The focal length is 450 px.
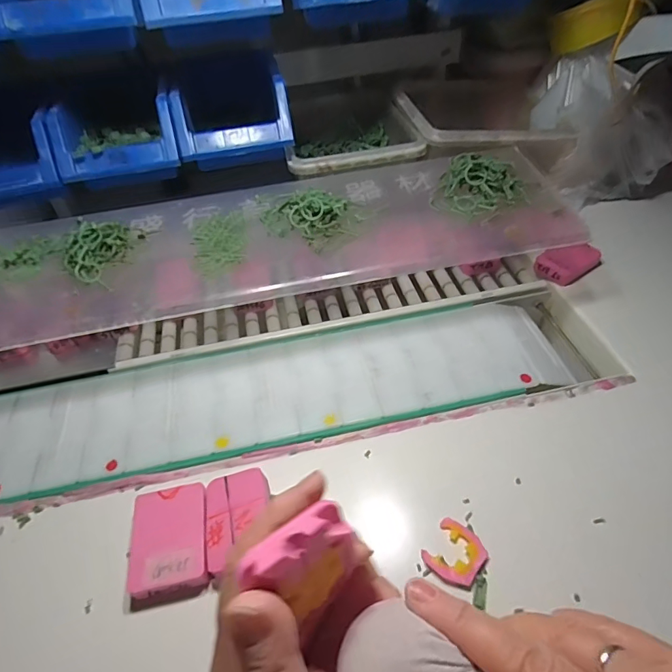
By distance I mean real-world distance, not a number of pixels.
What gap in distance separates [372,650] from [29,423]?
1.285ft

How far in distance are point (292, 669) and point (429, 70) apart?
710 mm

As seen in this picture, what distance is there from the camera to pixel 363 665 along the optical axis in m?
0.166

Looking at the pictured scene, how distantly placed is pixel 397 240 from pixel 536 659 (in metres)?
0.438

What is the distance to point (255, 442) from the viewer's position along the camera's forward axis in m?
0.396

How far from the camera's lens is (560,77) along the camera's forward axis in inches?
22.21

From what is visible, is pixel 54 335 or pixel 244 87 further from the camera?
pixel 244 87

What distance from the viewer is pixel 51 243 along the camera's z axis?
436mm

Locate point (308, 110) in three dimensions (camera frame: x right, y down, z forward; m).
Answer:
(-0.040, -0.330, 0.656)

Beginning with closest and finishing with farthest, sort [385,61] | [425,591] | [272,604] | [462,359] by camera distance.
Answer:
[272,604], [425,591], [462,359], [385,61]

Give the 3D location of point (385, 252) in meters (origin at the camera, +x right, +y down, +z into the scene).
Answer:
(0.059, -0.100, 0.532)

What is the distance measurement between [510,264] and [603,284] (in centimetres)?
10.5

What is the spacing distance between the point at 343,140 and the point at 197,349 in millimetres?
375

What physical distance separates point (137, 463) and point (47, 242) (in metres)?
0.235

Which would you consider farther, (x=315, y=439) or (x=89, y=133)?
(x=89, y=133)

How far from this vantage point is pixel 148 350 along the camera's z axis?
0.488 meters

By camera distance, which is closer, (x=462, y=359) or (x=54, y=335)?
(x=54, y=335)

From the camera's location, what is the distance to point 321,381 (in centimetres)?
43.3

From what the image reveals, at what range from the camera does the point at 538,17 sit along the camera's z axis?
54.7cm

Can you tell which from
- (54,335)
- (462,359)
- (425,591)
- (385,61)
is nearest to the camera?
(425,591)

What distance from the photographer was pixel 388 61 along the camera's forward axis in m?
0.632

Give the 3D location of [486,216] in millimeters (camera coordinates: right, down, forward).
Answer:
(147, -117, 437)

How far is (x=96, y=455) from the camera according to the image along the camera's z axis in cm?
39.1
